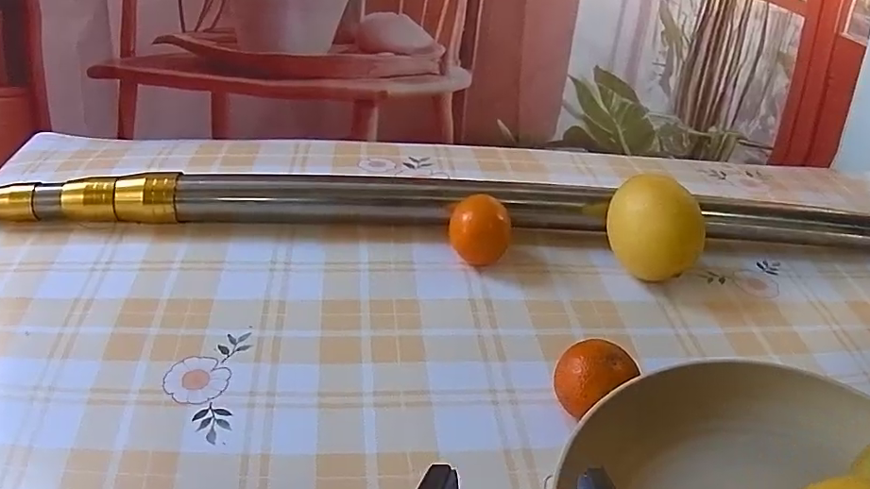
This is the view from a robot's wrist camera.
In a horizontally flipped copy of this photo, is the orange located at x=481, y=225 to the left or right of the lemon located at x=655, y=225?
Right

Going straight to the lemon from the orange located at x=481, y=225, does the wrist move toward the image's left or right side?
Right

